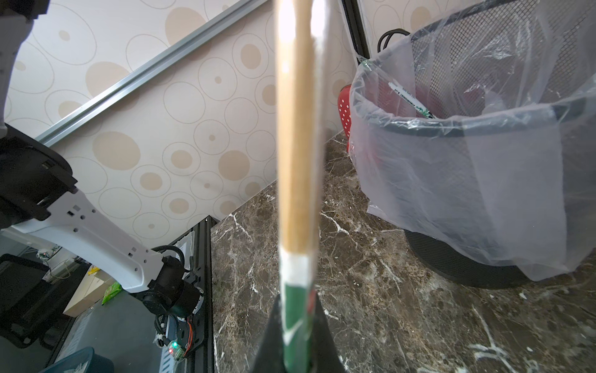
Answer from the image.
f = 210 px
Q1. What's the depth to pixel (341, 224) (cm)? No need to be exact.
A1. 47 centimeters.

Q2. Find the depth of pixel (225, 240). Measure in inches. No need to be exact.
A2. 24 inches.

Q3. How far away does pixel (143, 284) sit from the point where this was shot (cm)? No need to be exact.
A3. 38 centimeters.

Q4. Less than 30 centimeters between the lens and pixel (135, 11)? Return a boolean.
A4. False

